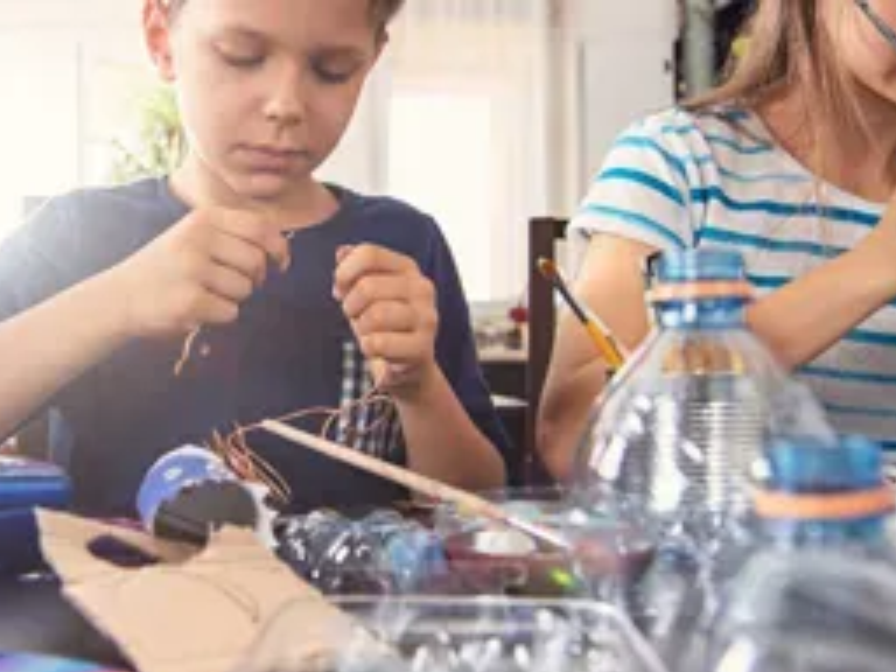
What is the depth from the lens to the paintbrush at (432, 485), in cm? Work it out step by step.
Edges: (264, 422), (575, 544)
Physical span across the line of sight ~ 16.3 cm
Span in pixels = sqrt((575 - 264)**2 + (544 - 422)**2) = 334 px
Focal length ~ 1270 px
Distance from the camera = focal length * physical span / span in pixels = 1270 * 16.3 / 334 = 62.0 cm
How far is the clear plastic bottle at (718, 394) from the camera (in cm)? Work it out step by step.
Edges: (732, 252), (617, 523)
Physical span across the line of sight ~ 13.6 cm
Span in pixels = sqrt((732 - 617)**2 + (523 - 252)**2) = 294 px
Distance from the camera = focal length * physical span / span in pixels = 1270 * 13.6 / 294 = 58.7 cm
